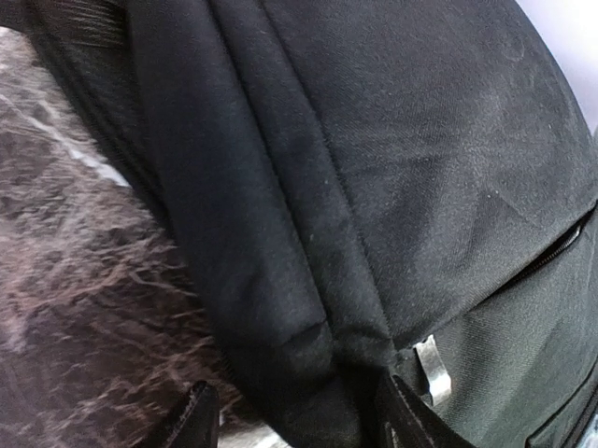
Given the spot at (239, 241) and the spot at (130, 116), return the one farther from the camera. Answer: spot at (130, 116)
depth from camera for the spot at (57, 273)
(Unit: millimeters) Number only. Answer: 111
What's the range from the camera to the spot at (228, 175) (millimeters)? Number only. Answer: 90
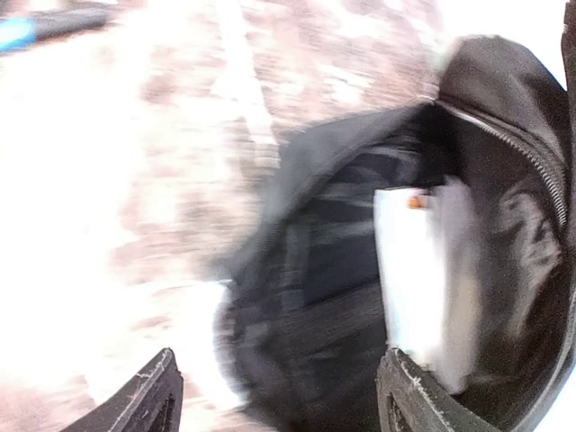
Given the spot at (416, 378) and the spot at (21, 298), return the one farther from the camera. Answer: spot at (21, 298)
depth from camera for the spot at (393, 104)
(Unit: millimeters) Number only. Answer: 303
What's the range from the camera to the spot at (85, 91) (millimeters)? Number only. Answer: 180
